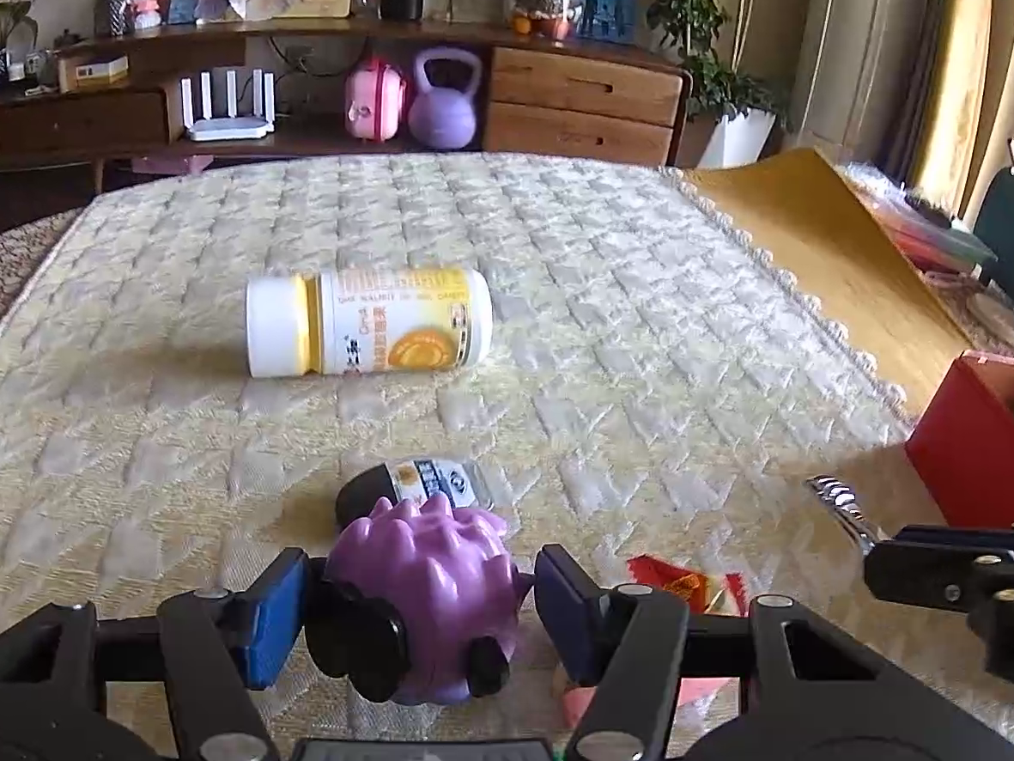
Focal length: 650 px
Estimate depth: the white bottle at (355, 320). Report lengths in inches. 10.5 inches.
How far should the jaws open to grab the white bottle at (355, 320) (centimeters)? 4.4 centimeters.
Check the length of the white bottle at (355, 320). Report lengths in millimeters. 106 millimeters.
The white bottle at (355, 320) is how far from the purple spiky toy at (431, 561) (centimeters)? 15.6 centimeters.
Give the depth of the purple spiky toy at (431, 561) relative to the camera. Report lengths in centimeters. 12.9 centimeters.
